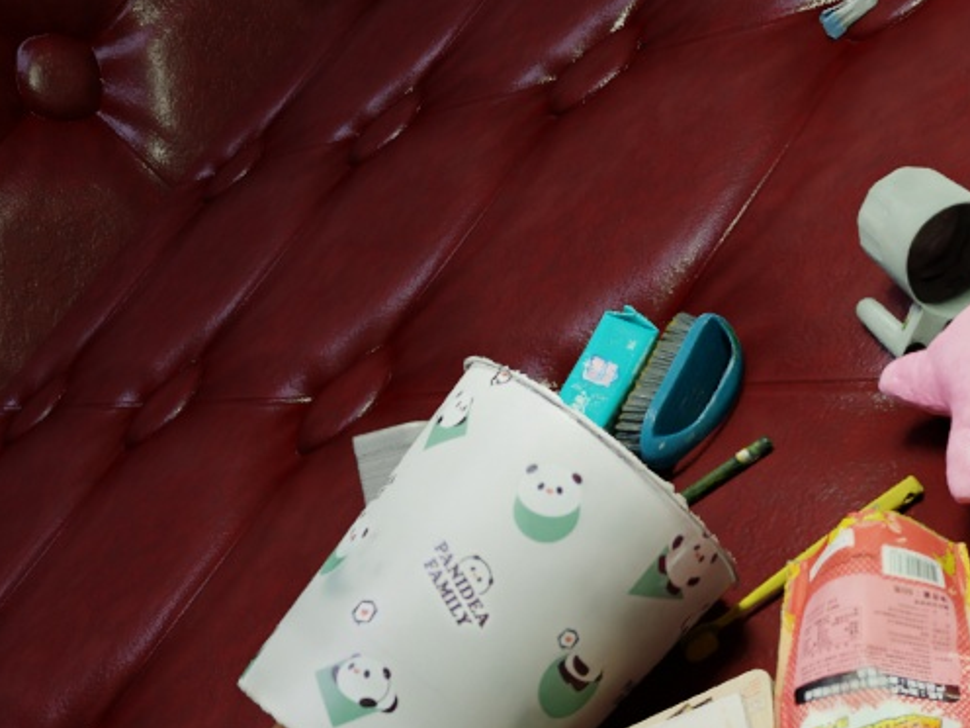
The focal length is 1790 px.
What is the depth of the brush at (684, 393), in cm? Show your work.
Edge pixels: (727, 320), (645, 464)
True size across the line of sight ≈ 12.6 cm
Size in the image = √((727 − 645)² + (464 − 320)²) = 166 px
Depth = focal length × true size ÷ size in the image = 1790 × 12.6 ÷ 166 = 135.9 cm
